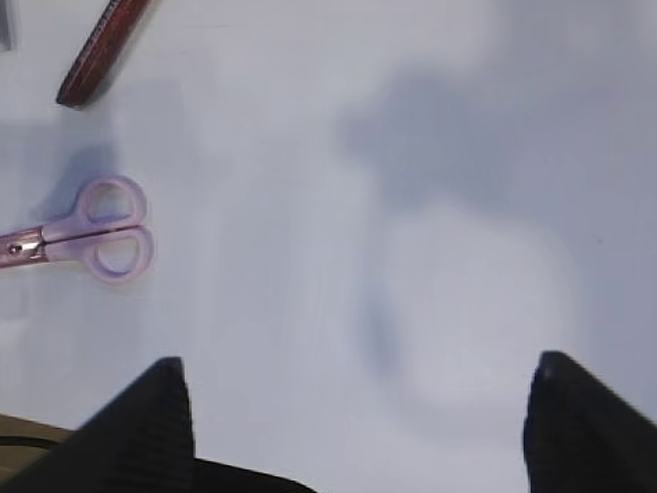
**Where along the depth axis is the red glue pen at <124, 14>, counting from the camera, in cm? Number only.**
33.4

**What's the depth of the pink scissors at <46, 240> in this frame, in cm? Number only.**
35.7

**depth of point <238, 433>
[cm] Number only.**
33.5

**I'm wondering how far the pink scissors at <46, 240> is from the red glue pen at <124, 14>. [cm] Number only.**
12.0

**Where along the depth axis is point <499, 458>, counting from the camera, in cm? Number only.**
30.2

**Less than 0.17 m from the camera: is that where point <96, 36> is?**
No.

